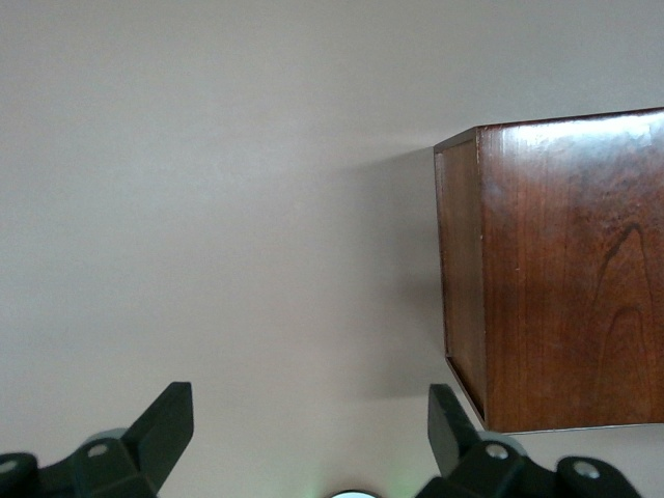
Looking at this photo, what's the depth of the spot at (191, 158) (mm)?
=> The depth of the spot at (191, 158) is 623 mm.
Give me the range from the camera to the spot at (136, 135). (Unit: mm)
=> Along the camera's viewing axis, the spot at (136, 135) is 621 mm out.
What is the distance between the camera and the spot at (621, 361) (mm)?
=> From the viewpoint of this photo, the spot at (621, 361) is 436 mm away.
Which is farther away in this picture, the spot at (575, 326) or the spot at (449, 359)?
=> Looking at the spot at (575, 326) and the spot at (449, 359), the one further back is the spot at (449, 359).
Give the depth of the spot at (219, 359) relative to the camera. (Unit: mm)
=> From where the picture was taken, the spot at (219, 359) is about 676 mm away.
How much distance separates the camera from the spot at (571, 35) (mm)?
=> The distance between the lens and the spot at (571, 35) is 578 mm.
